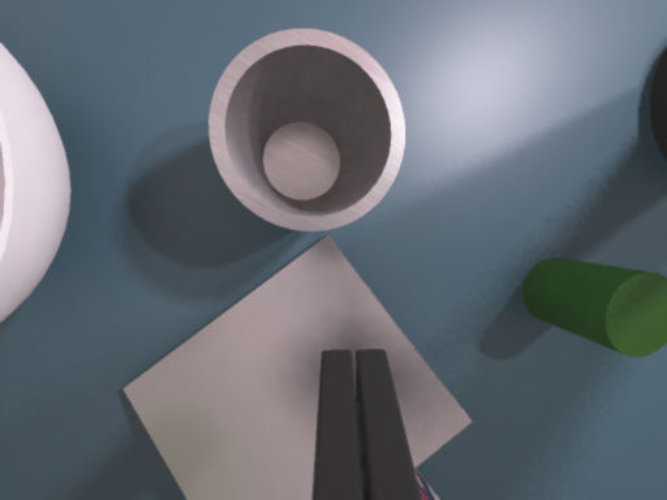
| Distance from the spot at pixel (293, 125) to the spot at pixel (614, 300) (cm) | 15 cm |
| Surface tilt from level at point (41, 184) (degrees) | 84° |
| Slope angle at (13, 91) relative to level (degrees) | 87° |
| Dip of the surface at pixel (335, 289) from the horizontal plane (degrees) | 19° |
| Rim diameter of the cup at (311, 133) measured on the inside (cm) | 5 cm |
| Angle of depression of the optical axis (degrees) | 80° |
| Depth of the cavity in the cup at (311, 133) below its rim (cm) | 5 cm |
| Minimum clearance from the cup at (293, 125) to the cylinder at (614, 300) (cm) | 10 cm |
